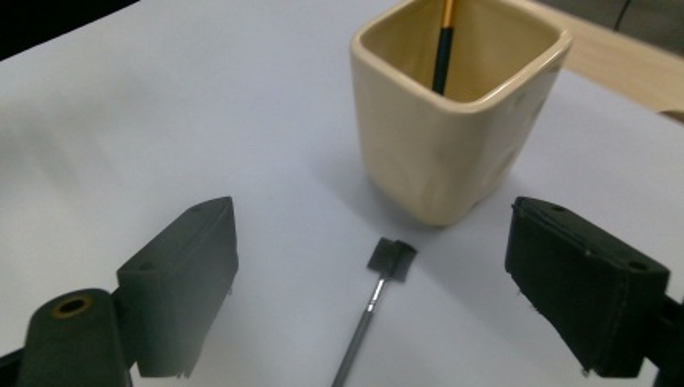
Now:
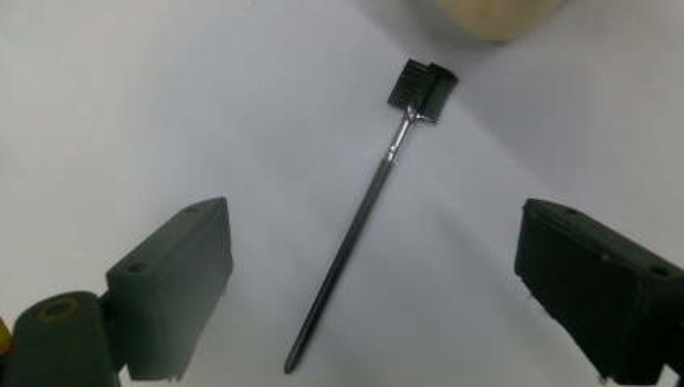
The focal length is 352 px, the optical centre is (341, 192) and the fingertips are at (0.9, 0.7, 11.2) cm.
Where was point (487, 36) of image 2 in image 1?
[433, 222]
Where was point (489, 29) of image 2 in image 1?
[434, 216]
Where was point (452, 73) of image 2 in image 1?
[412, 247]
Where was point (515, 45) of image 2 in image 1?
[453, 230]
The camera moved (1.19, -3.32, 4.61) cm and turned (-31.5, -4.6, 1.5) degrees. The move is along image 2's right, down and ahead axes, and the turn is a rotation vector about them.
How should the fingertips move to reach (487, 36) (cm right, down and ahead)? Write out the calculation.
In image 1: (433, 222)
Lens distortion: small, but the point shifts too little to triangulate reliably
Estimated depth ≈ 15.0 cm
Right of the camera = (x - centre x) · depth / focal length = (487 - 341) · 15.0 / 352 = 6.2 cm
Down from the camera = (y - centre y) · depth / focal length = (36 - 192) · 15.0 / 352 = -6.6 cm
From the fingertips = (right, down, depth) - fingertips = (6.2, -6.6, 15.0) - (0.9, 0.7, 11.2) = (5.3, -7.3, 3.8) cm
Between the fingers? no
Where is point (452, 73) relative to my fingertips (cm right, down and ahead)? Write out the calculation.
In image 1: (412, 247)
Lens distortion: small
With the camera's turn undone = (412, 247) rotated by (31.5, 4.6, -1.5) degrees = (448, 42)
Parallax in y = 42 - 73 = -31 px
Pixels from centre = 42 - 192 = -150 px
Depth = (focal length · move down - pixels from centre · move ahead) / parallax = (352 · (-3.32) - (-150) · 4.61) / (-31) = (-1168.64 - (-691.5)) / (-31) = -477.14 / (-31) = 15.4 cm
Right of the camera = (x - centre x) · depth / focal length = (452 - 341) · 15.4 / 352 = 4.9 cm
Down from the camera = (y - centre y) · depth / focal length = (73 - 192) · 15.4 / 352 = -5.2 cm
From the fingertips = (right, down, depth) - fingertips = (4.9, -5.2, 15.4) - (0.9, 0.7, 11.2) = (4.0, -5.9, 4.2) cm
Between the fingers? no
